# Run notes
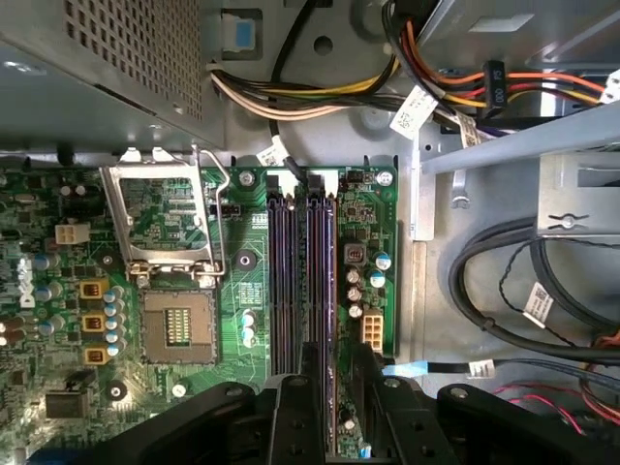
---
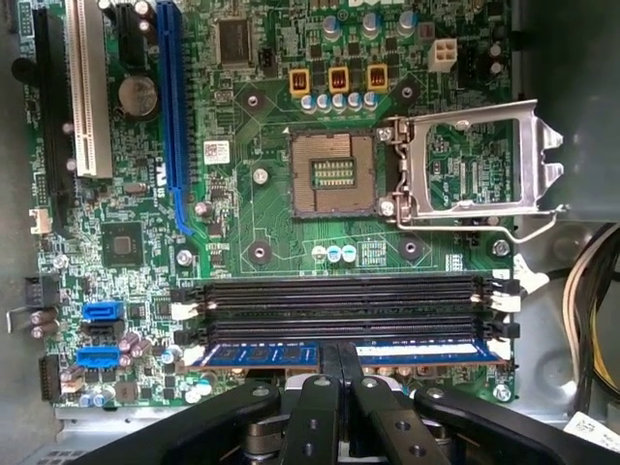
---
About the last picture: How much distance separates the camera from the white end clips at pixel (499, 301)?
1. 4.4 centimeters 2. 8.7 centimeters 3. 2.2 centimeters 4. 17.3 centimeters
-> 4
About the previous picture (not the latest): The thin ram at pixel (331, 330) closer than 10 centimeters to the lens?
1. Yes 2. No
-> 2
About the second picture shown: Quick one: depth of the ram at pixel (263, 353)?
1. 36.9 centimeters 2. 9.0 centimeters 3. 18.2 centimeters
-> 3
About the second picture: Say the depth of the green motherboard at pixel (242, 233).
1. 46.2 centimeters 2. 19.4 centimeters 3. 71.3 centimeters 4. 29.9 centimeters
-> 2
